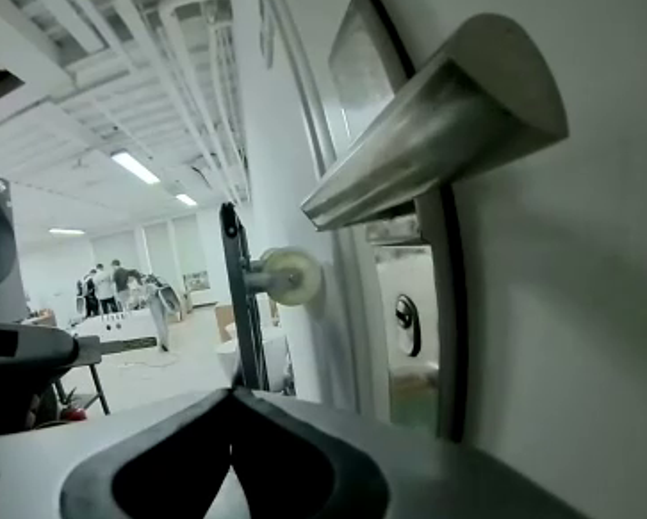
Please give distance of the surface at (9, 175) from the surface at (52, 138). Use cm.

101.3 centimeters

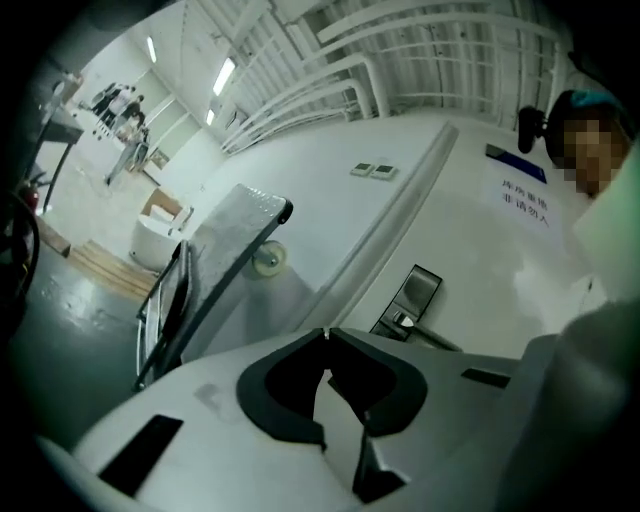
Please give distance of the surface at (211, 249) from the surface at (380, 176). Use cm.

69.3 centimeters

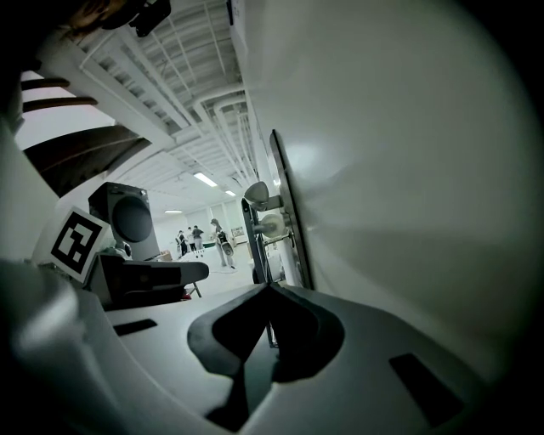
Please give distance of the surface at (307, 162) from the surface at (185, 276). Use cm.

18.5 centimeters

